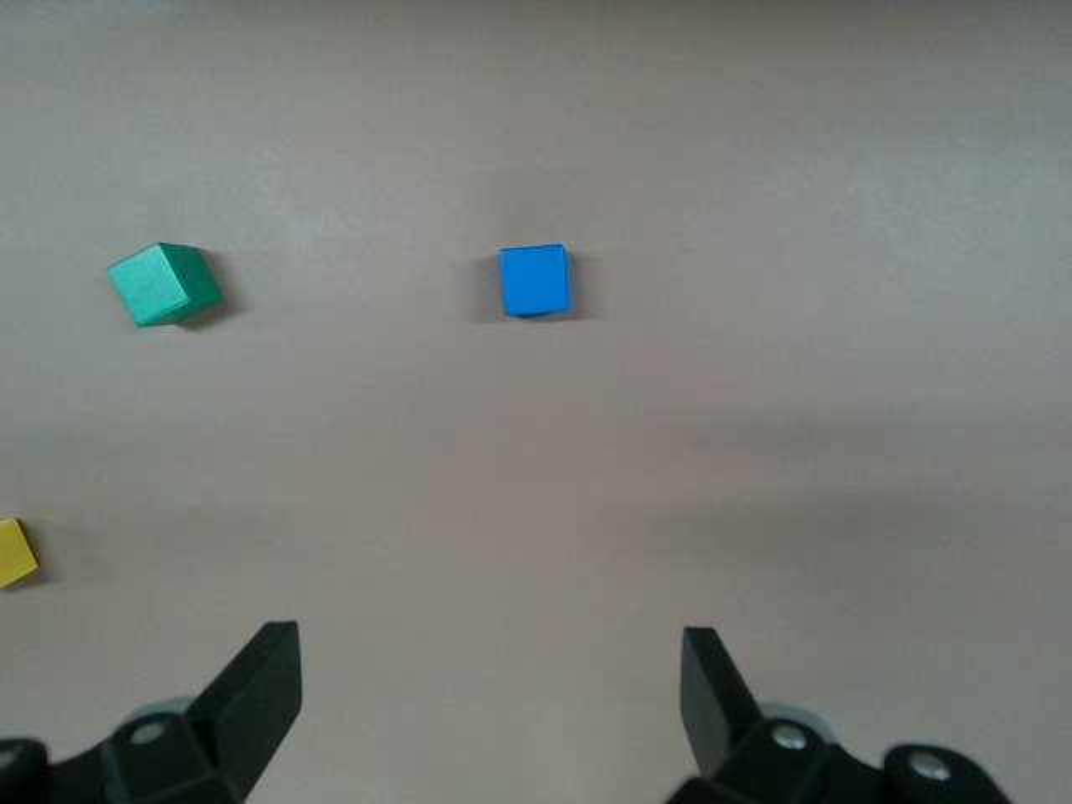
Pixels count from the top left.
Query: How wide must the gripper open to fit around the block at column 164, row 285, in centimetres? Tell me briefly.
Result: 6.3 centimetres or so.
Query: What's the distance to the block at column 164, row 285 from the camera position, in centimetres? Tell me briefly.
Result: Its depth is about 48.2 centimetres.
